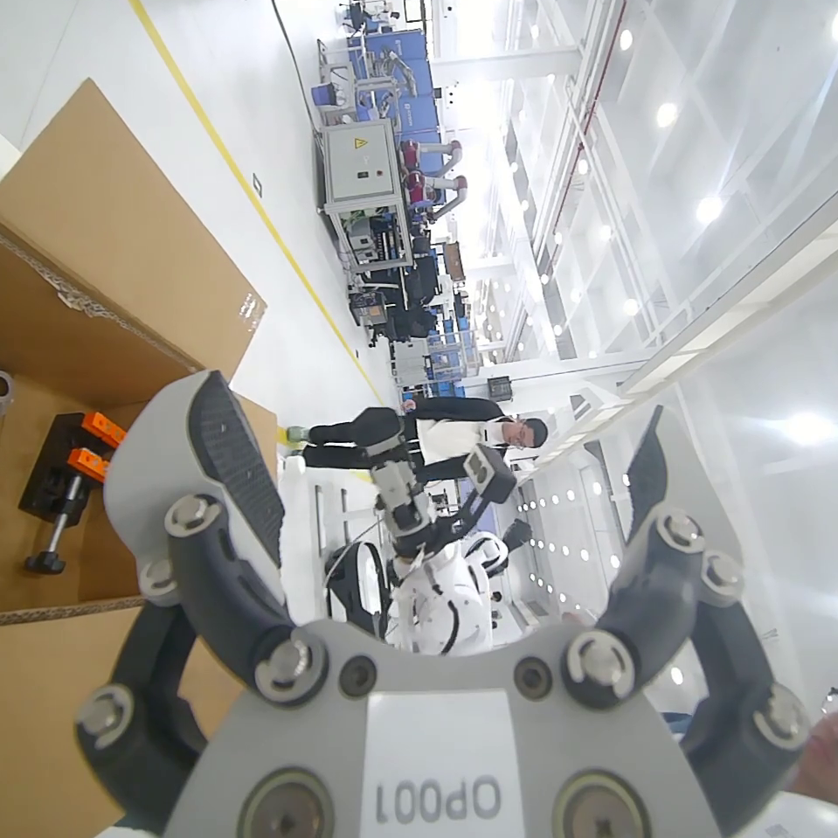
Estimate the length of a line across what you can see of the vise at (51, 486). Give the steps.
Real span ≈ 5.3 cm
Opposite edges: (29, 477), (87, 502)
Span in the image = sqrt((87 - 29)^2 + (502 - 477)^2) = 63 px
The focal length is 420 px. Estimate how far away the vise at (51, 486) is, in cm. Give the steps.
Distance = focal length * real span / span in the image = 420 * 5.3 / 63 = 35.3 cm
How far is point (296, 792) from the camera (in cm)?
5.3
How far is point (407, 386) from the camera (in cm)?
668.8
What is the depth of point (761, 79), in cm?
336.6
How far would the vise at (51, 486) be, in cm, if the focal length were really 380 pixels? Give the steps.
Distance = focal length * real span / span in the image = 380 * 5.3 / 63 = 32.0 cm
